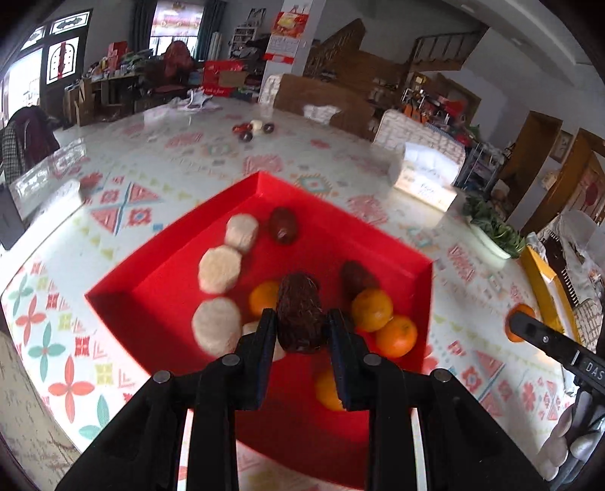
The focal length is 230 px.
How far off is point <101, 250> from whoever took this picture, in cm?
17.3 centimeters.
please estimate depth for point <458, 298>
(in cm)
25.8 centimeters.
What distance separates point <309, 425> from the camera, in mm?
127 millimeters.
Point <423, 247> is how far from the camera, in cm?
31.2 centimeters.
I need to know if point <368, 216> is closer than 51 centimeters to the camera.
Yep.
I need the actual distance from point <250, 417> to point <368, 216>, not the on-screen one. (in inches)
11.4 inches.
